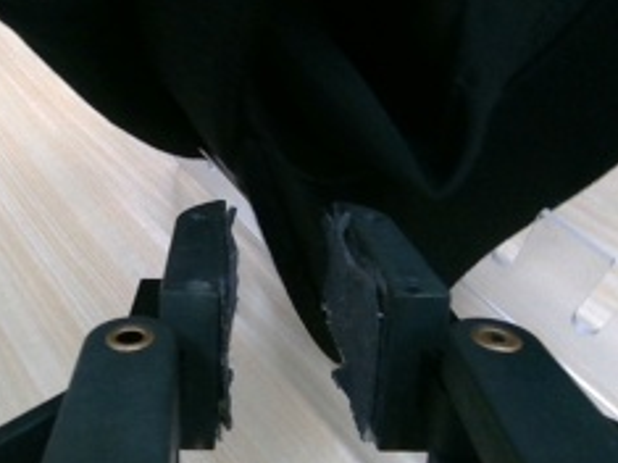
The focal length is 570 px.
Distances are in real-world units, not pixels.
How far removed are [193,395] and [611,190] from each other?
30.3cm

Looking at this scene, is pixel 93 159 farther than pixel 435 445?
Yes

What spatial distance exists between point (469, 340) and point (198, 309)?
0.114 ft

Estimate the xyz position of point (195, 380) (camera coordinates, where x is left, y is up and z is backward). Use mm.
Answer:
(16, -21, -78)

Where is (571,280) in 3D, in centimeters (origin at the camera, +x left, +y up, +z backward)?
(-9.8, -1.8, -23.2)

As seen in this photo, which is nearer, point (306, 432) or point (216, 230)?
point (216, 230)

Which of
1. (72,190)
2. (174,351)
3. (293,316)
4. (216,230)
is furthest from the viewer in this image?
(72,190)

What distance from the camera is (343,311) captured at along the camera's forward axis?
9.4cm

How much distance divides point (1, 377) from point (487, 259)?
0.218 metres

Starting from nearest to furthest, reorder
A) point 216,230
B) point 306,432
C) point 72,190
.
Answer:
point 216,230 → point 306,432 → point 72,190

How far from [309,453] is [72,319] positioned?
0.117 meters

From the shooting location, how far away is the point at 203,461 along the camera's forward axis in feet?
0.727

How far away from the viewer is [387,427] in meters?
0.083

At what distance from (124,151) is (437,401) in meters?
0.261

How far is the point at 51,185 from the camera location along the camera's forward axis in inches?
11.19

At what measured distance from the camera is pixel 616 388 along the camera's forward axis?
24.6cm

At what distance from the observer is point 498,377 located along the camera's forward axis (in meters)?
0.067

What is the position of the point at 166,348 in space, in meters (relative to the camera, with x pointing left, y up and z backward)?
(0.018, -0.015, -0.070)

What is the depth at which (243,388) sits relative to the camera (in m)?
0.240

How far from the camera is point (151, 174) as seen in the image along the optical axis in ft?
0.968

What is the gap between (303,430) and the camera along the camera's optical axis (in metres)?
0.234

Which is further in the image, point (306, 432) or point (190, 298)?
point (306, 432)

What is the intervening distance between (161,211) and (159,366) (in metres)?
0.226
